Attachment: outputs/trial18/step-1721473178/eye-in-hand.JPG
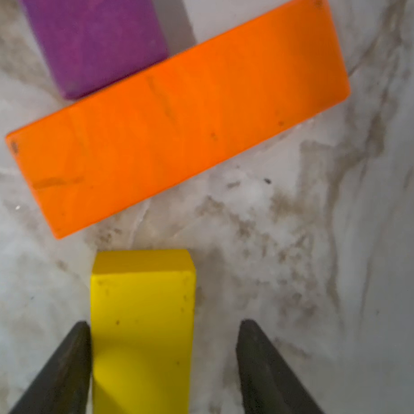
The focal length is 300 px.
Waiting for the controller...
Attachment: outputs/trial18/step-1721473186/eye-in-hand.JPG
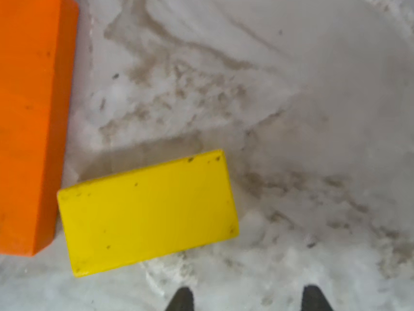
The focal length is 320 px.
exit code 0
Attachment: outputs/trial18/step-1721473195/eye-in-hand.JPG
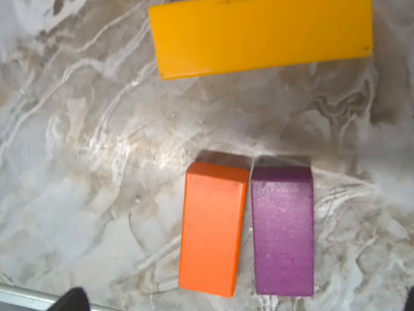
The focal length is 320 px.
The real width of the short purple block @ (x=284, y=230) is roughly 1.1 in.
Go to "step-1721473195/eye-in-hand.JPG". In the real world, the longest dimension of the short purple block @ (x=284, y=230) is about 2.4 in.
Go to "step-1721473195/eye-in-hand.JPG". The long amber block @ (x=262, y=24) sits 5.2 in from the camera.
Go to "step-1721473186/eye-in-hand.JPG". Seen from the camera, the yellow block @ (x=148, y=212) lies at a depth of 4.6 in.
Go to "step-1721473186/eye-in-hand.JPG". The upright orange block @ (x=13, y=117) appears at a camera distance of 4.5 in.
